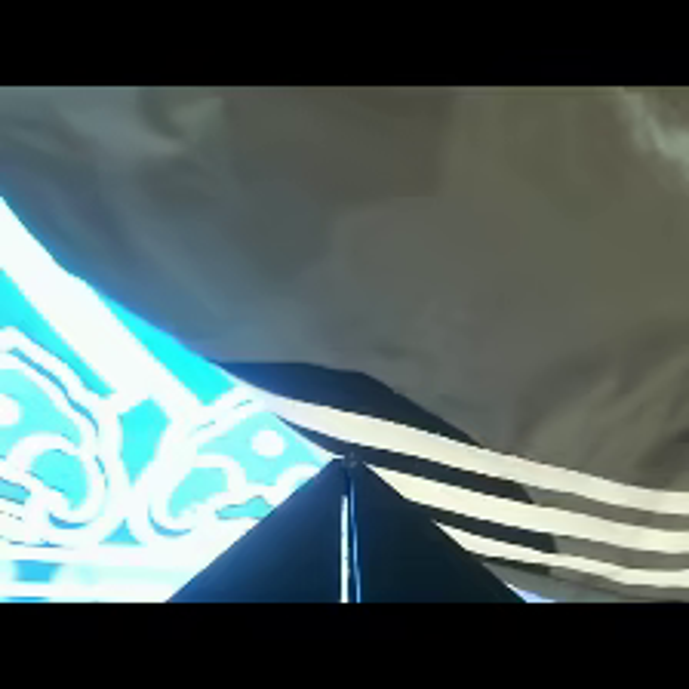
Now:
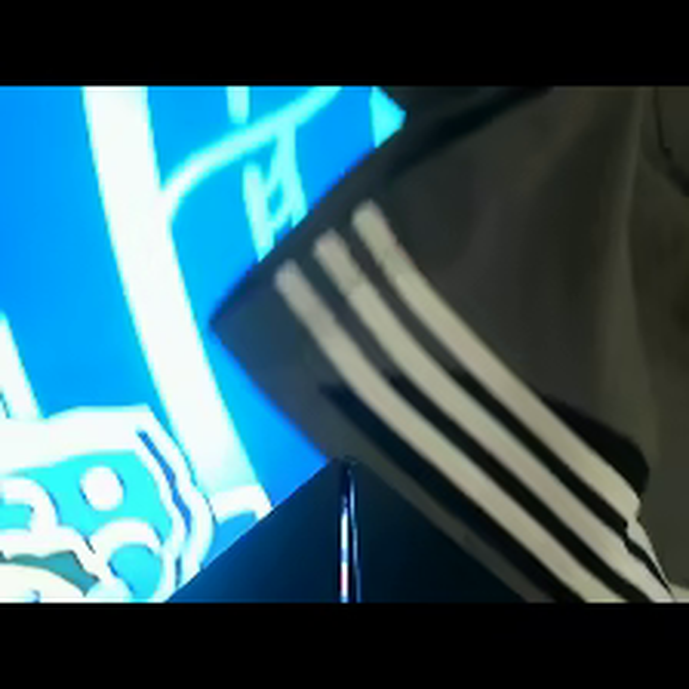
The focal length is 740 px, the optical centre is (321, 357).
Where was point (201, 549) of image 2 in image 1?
[103, 428]
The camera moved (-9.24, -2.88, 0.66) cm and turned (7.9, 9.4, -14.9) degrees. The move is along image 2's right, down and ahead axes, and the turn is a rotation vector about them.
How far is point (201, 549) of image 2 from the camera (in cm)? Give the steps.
In image 1: (103, 428)
Lens distortion: small
Without the rotation = (103, 428) rotated by (-7.9, -9.4, 14.9) degrees = (-67, 460)
Shift in x = -67 - 201 = -268 px
Pixels from centre = -67 - 321 = -388 px
Depth = (focal length · move right - pixels from centre · move ahead) / shift = (740 · (-9.24) - (-388) · 0.66) / (-268) = (-6837.6 - (-256.08)) / (-268) = -6581.52 / (-268) = 24.6 cm
